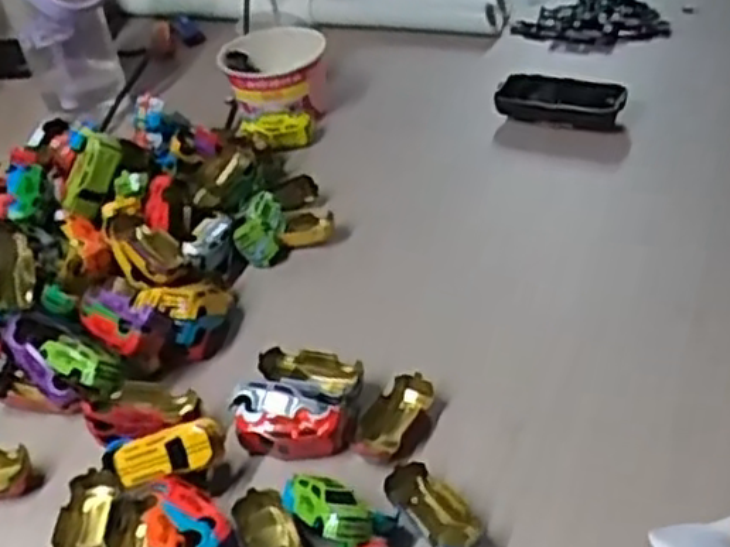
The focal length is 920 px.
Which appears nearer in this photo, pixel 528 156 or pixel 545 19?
pixel 528 156

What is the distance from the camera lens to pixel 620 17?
0.849 meters

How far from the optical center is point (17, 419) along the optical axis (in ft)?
2.008

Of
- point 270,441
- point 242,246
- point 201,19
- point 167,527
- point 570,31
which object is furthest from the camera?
point 201,19

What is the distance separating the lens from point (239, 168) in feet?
2.408

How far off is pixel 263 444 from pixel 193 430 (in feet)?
0.146

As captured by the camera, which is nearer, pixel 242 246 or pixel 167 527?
pixel 167 527

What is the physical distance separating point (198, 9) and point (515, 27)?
375 millimetres

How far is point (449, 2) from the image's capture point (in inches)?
36.00

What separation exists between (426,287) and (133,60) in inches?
16.77

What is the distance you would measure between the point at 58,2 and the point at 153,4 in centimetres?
25.8

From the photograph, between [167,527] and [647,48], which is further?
[647,48]

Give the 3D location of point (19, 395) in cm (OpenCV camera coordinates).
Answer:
(-22.6, 8.0, 61.8)

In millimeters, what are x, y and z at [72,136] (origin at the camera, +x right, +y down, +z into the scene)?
(-217, -102, 705)

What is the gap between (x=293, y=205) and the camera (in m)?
0.752

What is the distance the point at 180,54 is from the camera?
1.013 meters

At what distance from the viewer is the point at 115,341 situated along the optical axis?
0.596 meters

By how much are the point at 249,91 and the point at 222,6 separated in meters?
0.252

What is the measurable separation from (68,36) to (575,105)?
46.7 cm

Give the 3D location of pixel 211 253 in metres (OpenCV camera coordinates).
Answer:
(-0.112, -0.014, 0.682)

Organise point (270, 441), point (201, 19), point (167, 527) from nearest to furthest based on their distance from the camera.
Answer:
point (167, 527) < point (270, 441) < point (201, 19)

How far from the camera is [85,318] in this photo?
61.5 cm

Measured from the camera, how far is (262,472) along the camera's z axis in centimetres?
54.9
